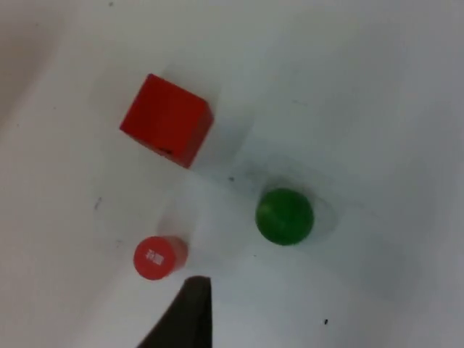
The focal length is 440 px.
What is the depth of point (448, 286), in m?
0.340
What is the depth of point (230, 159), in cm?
36.1
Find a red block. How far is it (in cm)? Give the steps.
Position in the image: (170, 119)
Opposite edges: (133, 102), (203, 138)
Apparent span = √((203 - 133)² + (138 - 102)²) = 79 px
Actual span ≈ 6.1 cm
Distance = focal length × actual span / apparent span = 440 × 6.1 / 79 = 34.0 cm
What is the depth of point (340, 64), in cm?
36.9
